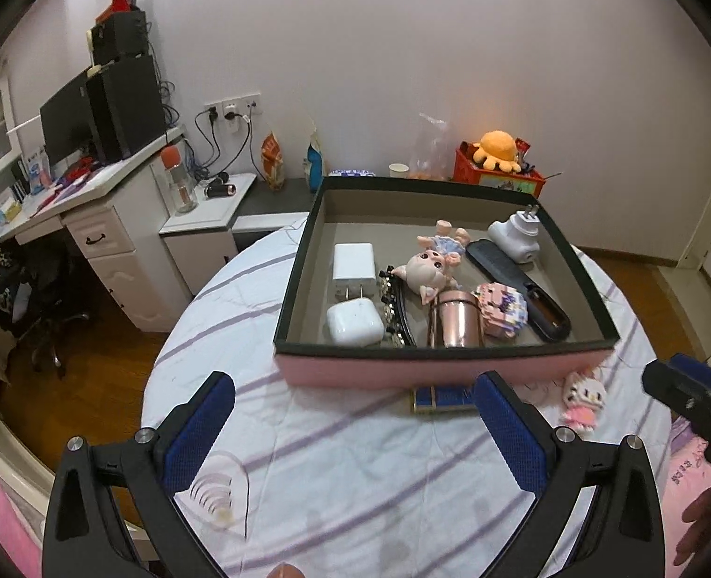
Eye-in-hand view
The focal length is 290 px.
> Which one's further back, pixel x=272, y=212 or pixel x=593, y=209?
pixel x=593, y=209
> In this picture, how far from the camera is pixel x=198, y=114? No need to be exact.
about 35 inches
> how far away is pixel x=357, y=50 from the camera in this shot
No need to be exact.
about 30 inches
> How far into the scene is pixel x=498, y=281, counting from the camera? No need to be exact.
about 11 inches
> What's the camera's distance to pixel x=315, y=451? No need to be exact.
about 7 inches
